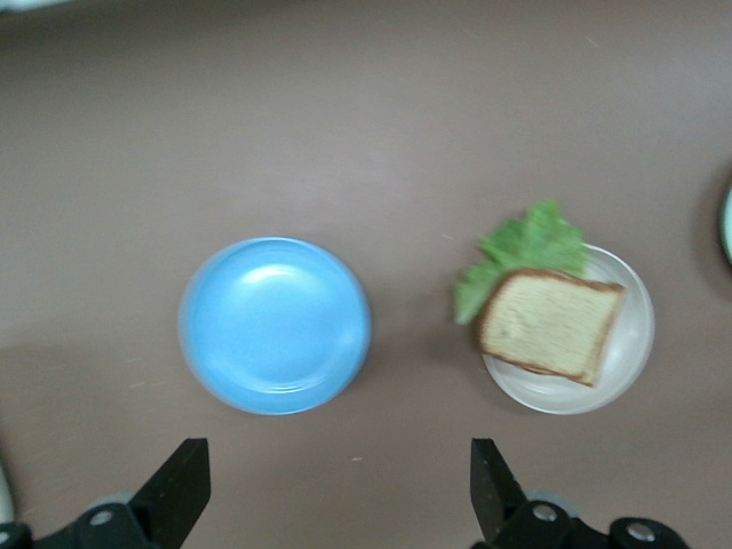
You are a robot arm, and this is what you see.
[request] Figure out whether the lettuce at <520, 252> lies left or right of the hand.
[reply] right
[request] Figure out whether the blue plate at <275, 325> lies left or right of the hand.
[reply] left
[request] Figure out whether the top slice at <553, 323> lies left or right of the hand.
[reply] right
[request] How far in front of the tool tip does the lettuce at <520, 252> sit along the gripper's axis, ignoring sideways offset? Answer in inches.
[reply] about 12.9 inches
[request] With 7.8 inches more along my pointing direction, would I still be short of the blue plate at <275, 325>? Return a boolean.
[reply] true
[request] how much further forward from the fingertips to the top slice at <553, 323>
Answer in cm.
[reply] about 31.4 centimetres
